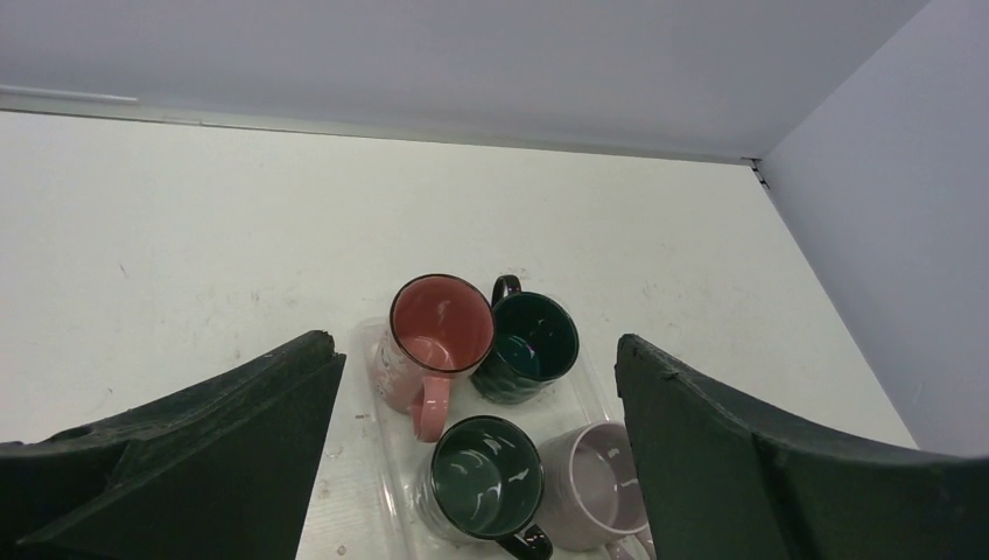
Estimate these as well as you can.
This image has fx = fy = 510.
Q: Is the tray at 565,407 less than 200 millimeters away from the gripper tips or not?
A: No
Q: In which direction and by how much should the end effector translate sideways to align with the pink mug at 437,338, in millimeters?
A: left 49
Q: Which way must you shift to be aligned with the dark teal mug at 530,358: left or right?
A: right
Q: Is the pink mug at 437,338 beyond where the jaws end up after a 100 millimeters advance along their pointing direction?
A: Yes
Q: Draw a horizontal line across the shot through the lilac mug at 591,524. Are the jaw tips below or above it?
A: Above
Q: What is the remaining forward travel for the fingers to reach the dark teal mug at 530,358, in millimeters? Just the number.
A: 192
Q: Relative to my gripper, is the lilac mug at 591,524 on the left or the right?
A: right
